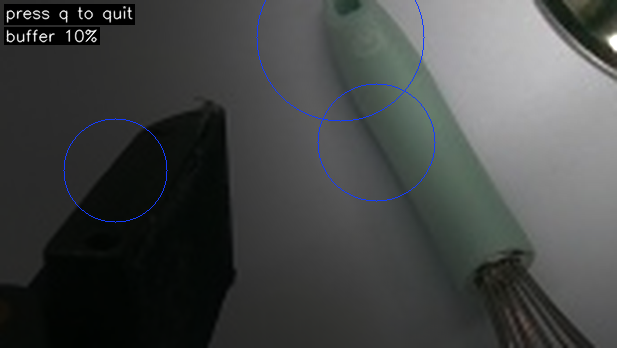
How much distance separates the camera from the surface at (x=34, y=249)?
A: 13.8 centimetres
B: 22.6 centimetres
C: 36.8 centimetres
B: 22.6 centimetres
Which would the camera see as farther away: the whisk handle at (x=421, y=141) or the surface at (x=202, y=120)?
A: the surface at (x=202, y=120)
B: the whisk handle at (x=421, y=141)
B: the whisk handle at (x=421, y=141)
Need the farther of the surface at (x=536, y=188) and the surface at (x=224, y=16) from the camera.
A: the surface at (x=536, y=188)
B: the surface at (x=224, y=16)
B: the surface at (x=224, y=16)
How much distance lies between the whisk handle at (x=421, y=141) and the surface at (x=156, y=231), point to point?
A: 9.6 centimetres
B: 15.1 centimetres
B: 15.1 centimetres
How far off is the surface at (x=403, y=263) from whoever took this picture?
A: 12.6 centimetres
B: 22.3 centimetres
B: 22.3 centimetres
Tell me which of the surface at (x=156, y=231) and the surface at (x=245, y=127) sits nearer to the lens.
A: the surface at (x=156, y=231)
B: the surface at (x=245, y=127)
A: the surface at (x=156, y=231)
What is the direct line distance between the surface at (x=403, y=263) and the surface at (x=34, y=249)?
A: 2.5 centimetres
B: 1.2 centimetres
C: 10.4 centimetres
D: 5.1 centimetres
C: 10.4 centimetres
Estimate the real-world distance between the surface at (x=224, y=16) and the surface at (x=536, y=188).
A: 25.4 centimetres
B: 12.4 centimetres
B: 12.4 centimetres
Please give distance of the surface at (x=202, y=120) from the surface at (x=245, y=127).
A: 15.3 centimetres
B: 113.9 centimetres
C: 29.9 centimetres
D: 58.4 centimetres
A: 15.3 centimetres
